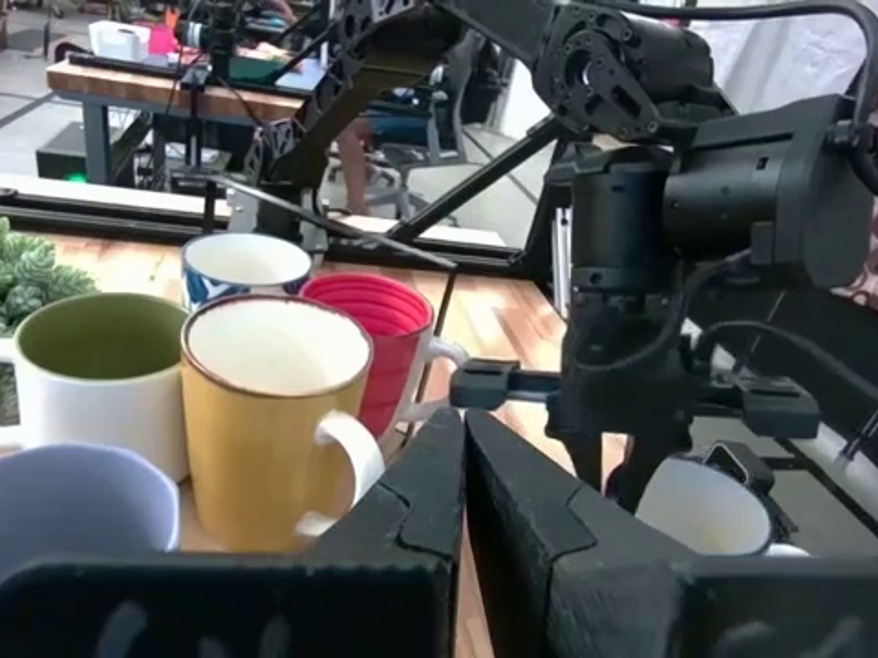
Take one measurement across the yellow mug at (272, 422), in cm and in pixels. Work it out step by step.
Physical size ≈ 8.5 cm
Edge pixels: (188, 431), (355, 414)
Size in the image = √((355 - 188)² + (431 - 414)²) = 168 px
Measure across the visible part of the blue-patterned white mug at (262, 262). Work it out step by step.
Physical size ≈ 8.4 cm
Edge pixels: (183, 275), (308, 255)
Size in the image = √((308 - 183)² + (275 - 255)²) = 127 px
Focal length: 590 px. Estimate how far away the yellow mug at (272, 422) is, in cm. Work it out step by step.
Distance = focal length · physical size / size in the image = 590 · 8.5 / 168 = 29.9 cm
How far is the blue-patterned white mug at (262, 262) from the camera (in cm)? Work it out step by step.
Distance = focal length · physical size / size in the image = 590 · 8.4 / 127 = 39.0 cm
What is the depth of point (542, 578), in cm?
6.2
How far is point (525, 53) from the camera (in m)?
0.345
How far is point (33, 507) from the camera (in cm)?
23.3
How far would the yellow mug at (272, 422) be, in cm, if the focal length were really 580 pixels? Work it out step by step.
Distance = focal length · physical size / size in the image = 580 · 8.5 / 168 = 29.3 cm
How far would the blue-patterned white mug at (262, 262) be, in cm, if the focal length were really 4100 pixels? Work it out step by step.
Distance = focal length · physical size / size in the image = 4100 · 8.4 / 127 = 271.2 cm
